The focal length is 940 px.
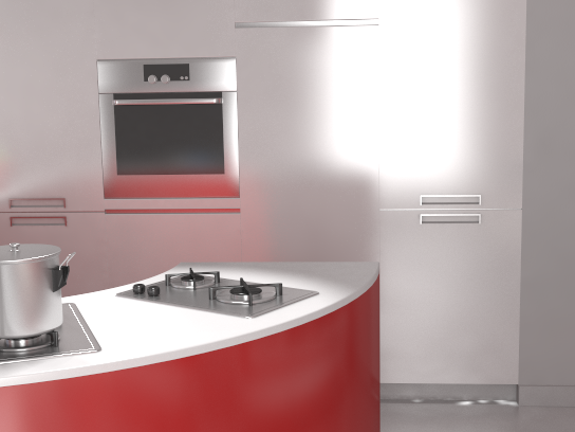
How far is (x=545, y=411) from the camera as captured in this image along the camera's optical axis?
3990 mm

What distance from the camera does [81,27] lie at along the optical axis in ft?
13.1

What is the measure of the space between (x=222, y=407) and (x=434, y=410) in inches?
85.6

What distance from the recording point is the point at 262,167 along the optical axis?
13.2ft

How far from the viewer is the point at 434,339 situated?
4067 mm

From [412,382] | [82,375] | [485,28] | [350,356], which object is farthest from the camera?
[412,382]

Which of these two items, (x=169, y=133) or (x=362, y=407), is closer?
(x=362, y=407)

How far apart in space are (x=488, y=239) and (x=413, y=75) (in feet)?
2.50

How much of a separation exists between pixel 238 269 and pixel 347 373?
0.51 m

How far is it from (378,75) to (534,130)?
68 cm

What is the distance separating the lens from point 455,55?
3.88 metres

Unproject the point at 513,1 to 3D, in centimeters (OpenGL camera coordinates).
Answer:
(92, 87, -383)

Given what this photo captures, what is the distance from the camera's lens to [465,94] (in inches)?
153

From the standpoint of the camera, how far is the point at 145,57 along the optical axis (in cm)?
399

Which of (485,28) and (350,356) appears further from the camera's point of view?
(485,28)

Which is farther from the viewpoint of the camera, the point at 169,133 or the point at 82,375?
the point at 169,133

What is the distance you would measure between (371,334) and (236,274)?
0.42 meters

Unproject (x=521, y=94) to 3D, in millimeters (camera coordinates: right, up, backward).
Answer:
(968, 500, -3877)

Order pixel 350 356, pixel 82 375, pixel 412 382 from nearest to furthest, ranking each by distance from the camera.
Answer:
pixel 82 375
pixel 350 356
pixel 412 382

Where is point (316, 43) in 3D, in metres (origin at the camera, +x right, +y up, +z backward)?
(0.12, 0.72, -3.92)

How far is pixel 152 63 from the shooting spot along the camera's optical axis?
3997mm

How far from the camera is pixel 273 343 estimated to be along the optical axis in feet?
6.99

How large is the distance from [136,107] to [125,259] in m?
0.67
